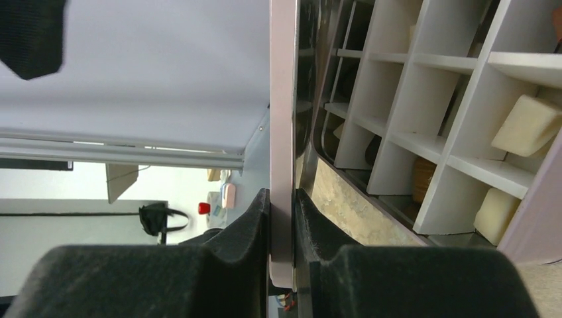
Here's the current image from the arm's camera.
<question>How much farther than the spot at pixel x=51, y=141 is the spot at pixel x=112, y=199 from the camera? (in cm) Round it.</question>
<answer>53cm</answer>
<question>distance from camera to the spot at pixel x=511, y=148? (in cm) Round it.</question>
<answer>13cm</answer>
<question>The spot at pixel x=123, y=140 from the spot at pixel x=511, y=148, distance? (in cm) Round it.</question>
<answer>67cm</answer>
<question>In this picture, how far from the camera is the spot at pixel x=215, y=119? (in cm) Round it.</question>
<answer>58cm</answer>
